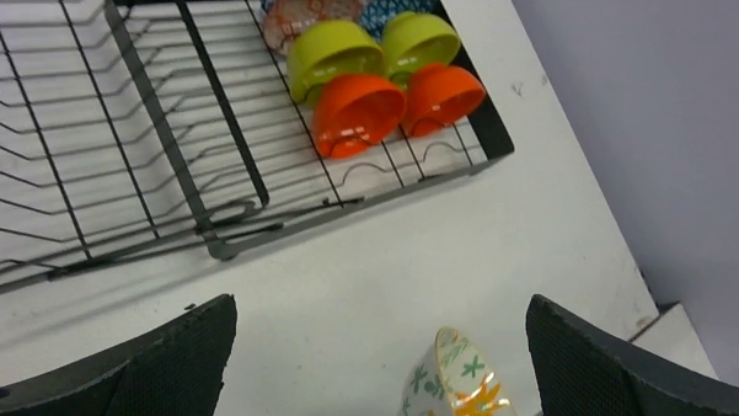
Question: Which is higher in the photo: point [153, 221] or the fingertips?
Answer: point [153, 221]

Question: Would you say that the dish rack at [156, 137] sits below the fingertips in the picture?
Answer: no

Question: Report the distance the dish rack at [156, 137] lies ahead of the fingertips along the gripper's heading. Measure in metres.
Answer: 0.319 m

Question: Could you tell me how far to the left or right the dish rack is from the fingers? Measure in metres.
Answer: 0.236 m left

